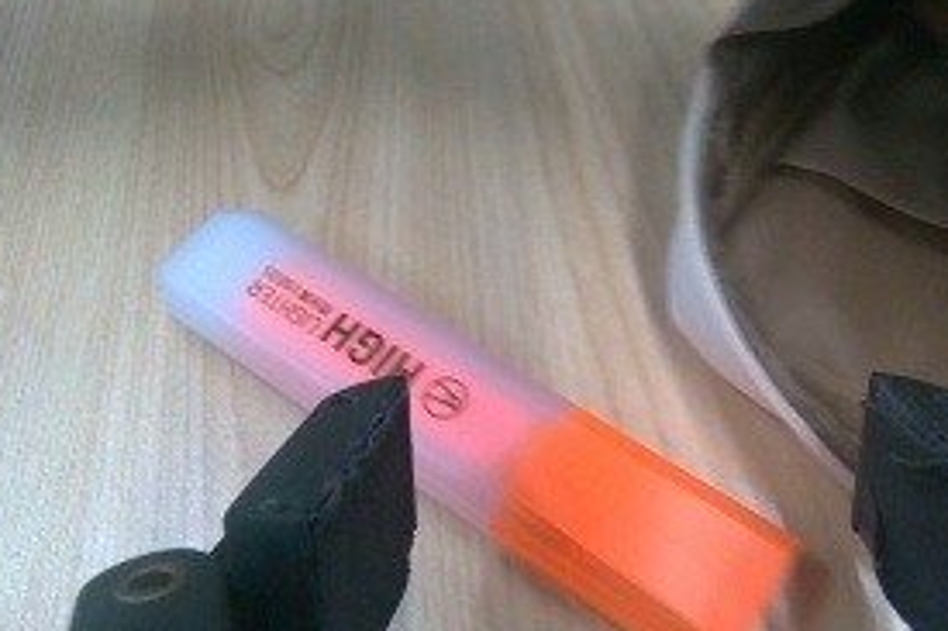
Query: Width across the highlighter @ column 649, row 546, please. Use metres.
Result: ~0.023m
